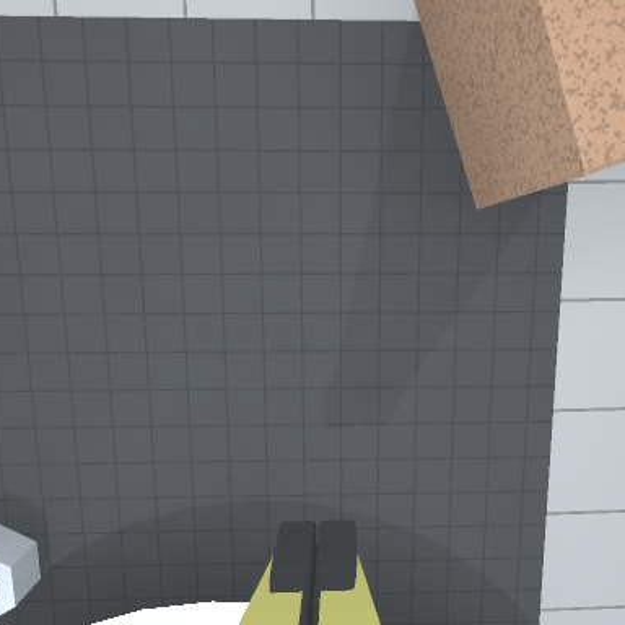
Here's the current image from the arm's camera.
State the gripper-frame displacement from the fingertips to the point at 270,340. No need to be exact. Left by 0.01 m, up by 0.04 m and forward by 0.02 m.
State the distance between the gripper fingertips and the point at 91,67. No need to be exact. 0.12 m.
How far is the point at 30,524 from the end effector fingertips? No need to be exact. 0.08 m.
